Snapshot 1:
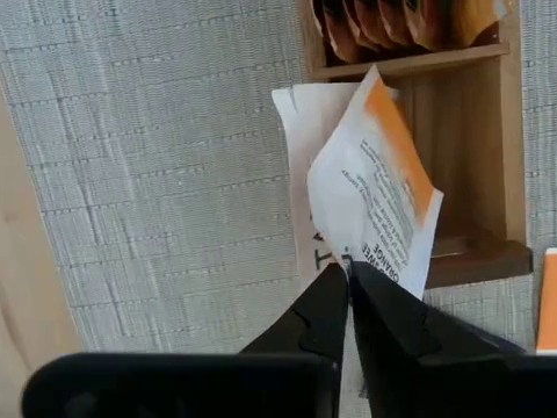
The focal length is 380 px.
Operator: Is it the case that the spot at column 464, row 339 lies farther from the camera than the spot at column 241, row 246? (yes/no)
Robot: No
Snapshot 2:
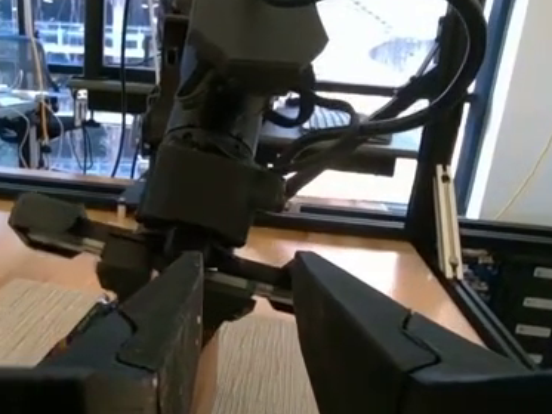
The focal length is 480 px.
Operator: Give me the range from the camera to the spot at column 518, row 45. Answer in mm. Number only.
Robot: 2748
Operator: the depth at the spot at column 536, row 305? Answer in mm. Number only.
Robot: 697
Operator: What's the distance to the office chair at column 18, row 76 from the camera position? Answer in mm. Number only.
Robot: 2664
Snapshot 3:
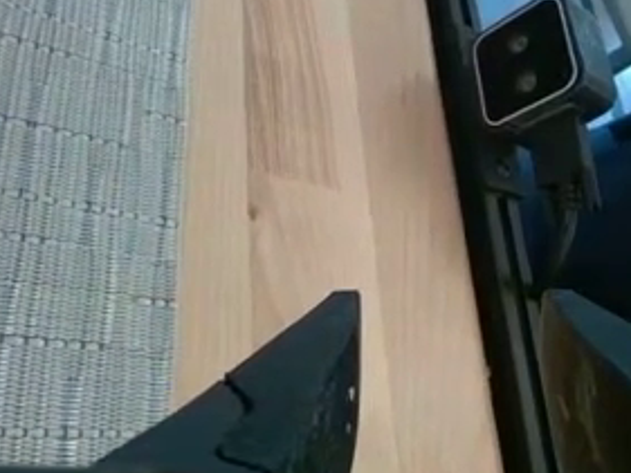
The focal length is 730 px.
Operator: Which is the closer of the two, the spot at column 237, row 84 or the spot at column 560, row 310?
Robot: spot at column 560, row 310
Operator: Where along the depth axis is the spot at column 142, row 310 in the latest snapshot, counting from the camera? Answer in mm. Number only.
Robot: 199
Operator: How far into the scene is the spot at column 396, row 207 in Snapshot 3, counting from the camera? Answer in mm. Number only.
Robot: 271
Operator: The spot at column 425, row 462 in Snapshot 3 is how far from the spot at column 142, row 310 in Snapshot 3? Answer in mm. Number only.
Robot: 108
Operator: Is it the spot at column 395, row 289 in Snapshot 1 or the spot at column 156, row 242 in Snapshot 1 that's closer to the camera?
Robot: spot at column 395, row 289 in Snapshot 1
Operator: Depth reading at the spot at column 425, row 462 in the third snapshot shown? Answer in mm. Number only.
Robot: 242
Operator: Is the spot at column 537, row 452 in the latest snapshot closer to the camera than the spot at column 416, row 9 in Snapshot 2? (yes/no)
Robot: Yes
